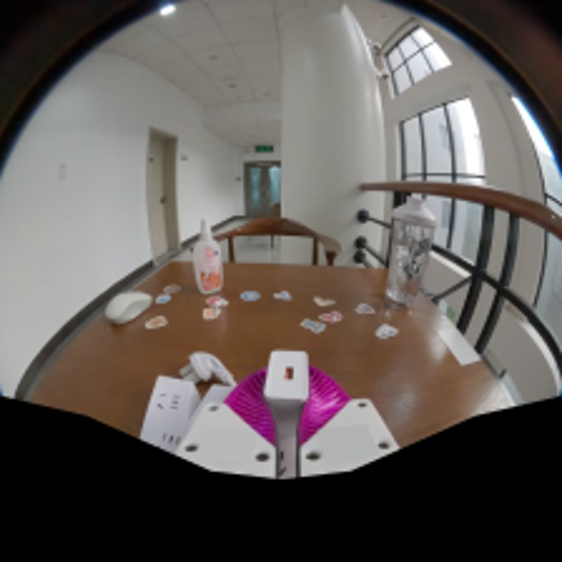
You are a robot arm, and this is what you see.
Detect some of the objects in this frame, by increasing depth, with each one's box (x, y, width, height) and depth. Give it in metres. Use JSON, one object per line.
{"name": "white paper", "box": [140, 376, 61, 76], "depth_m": 0.151}
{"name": "white plug", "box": [181, 351, 55, 35], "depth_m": 0.206}
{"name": "white computer mouse", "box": [105, 291, 48, 33], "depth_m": 0.308}
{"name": "small sticker", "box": [374, 324, 25, 15], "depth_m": 0.312}
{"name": "clear plastic bottle", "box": [386, 196, 51, 110], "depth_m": 0.314}
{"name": "small sticker", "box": [146, 316, 22, 13], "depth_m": 0.325}
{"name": "small sticker", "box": [319, 311, 25, 13], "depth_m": 0.357}
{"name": "small sticker", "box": [203, 309, 18, 12], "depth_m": 0.357}
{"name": "white spray bottle", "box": [193, 218, 30, 76], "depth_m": 0.392}
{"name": "small sticker", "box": [206, 296, 22, 13], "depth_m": 0.398}
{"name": "wooden chair", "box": [213, 216, 128, 50], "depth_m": 1.095}

